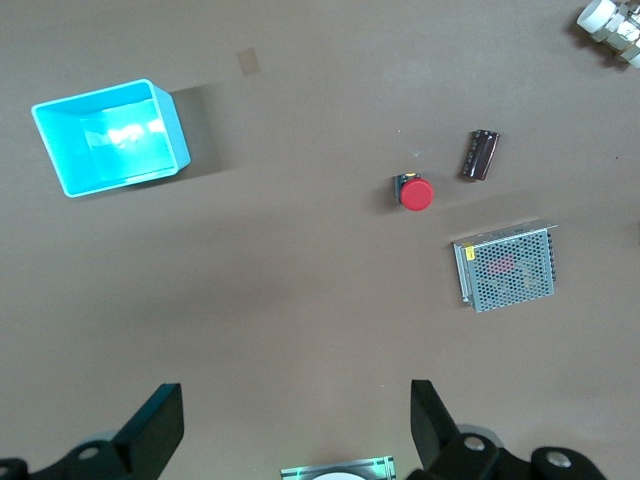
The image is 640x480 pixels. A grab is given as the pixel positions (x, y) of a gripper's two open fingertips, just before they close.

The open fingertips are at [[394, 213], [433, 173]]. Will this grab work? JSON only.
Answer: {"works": true}

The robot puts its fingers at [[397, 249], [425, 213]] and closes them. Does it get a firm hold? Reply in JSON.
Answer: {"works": false, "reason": "finger_hits_object"}

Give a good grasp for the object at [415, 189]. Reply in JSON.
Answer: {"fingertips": [[398, 211], [426, 171]]}

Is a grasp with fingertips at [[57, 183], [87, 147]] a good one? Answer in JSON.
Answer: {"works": true}

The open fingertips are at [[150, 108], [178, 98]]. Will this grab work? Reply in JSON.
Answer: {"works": true}

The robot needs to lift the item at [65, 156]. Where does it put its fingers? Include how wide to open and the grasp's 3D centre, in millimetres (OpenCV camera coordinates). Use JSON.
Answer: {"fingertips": [[86, 78], [104, 121]], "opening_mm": 51, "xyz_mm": [-272, -172, 460]}

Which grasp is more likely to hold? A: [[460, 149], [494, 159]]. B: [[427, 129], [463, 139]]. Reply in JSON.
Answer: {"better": "A", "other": "misses"}

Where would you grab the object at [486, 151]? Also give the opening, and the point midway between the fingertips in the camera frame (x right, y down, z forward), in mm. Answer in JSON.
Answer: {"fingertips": [[469, 183], [488, 125]], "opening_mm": 77, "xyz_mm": [206, -118, 510]}

